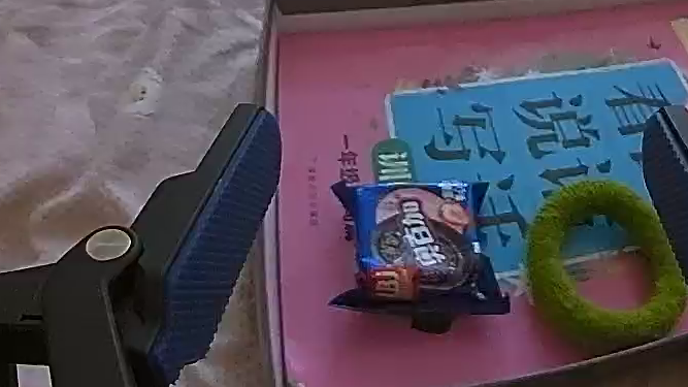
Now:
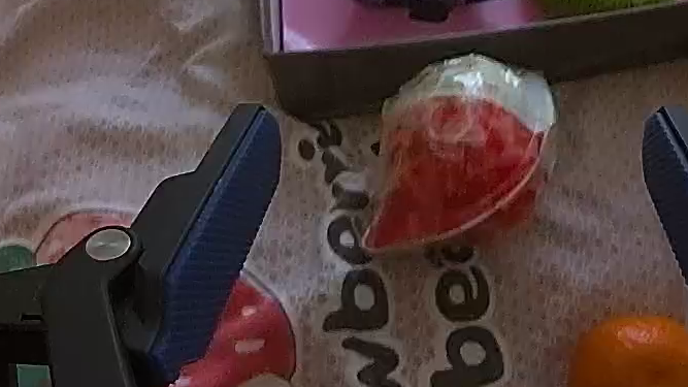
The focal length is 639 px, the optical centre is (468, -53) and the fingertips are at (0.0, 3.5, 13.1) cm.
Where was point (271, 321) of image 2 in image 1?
out of view
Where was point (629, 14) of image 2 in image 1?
[632, 351]
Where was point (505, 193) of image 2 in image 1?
out of view
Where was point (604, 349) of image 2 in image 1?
out of view
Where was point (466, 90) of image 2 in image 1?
out of view
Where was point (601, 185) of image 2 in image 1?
out of view
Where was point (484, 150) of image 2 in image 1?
out of view
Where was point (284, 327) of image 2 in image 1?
out of view
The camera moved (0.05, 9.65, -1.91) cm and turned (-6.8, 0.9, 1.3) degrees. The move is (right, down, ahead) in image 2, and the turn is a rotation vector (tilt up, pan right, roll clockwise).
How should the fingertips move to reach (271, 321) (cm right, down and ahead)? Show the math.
Match in image 1: out of view, so can't triangulate
Depth by eye ~ 14.9 cm
Right of the camera ~ -5.4 cm
Down from the camera ~ 10.4 cm
From the fingertips = (right, down, depth) - fingertips = (-5.4, 10.4, 14.9) - (0.0, 3.5, 13.1) = (-5.4, 6.9, 1.8) cm
Between the fingers? no
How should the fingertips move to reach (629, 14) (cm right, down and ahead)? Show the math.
Match in image 1: (632, 351)
Lens distortion: too large to triangulate
Depth by eye ~ 22.7 cm
Right of the camera ~ 5.9 cm
Down from the camera ~ 2.5 cm
From the fingertips = (right, down, depth) - fingertips = (5.9, 2.5, 22.7) - (0.0, 3.5, 13.1) = (5.9, -1.0, 9.6) cm
Between the fingers? no
